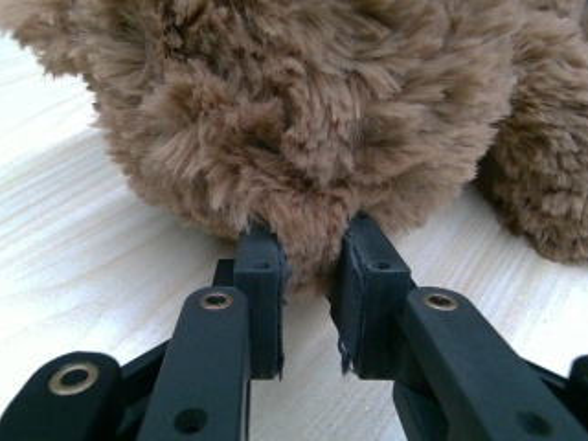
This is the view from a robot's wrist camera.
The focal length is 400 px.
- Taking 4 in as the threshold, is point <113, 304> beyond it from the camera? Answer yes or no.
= yes
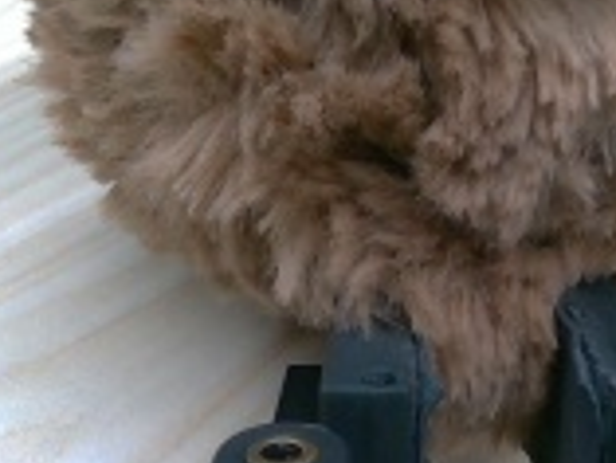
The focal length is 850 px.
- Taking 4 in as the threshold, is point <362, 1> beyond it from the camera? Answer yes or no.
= no
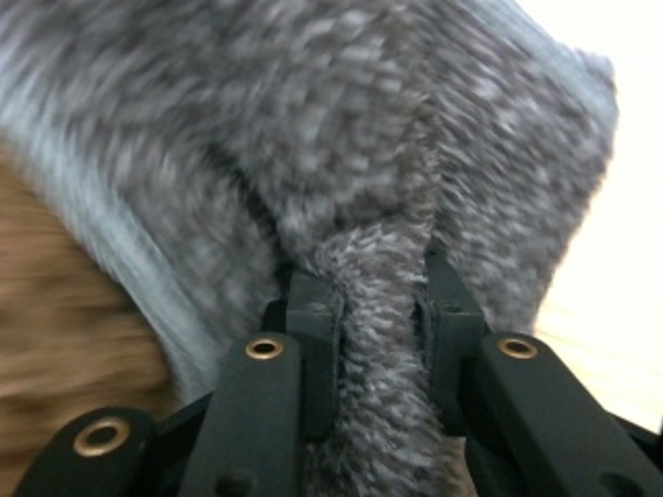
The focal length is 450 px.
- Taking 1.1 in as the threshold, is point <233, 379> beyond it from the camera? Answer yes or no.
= yes
